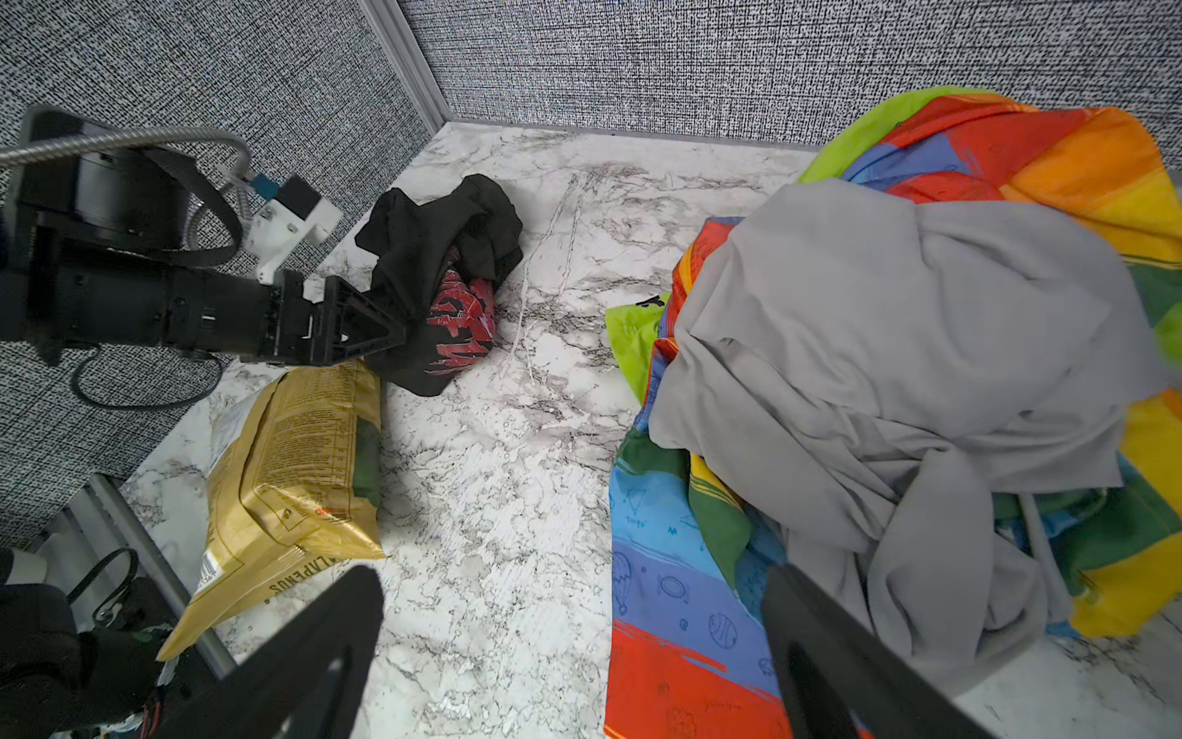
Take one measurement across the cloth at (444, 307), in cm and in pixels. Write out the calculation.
Real size ≈ 19.5 cm
Opposite edges: (435, 199), (451, 380)
Size in the image = √((451 − 435)² + (380 − 199)²) = 182 px
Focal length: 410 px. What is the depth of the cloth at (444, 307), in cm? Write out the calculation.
Distance = focal length × real size / size in the image = 410 × 19.5 / 182 = 43.9 cm
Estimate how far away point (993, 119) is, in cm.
29.1
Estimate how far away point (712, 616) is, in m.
0.271
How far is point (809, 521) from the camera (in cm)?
24.0
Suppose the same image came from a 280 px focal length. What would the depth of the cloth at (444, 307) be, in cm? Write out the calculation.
Distance = focal length × real size / size in the image = 280 × 19.5 / 182 = 30.0 cm
